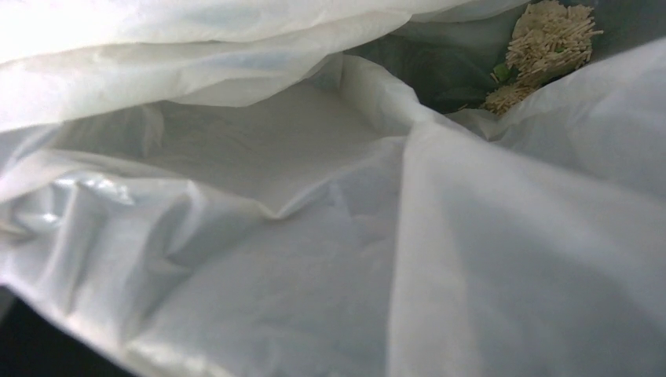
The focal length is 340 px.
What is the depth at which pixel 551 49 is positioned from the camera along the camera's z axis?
184mm

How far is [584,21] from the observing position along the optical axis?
184mm
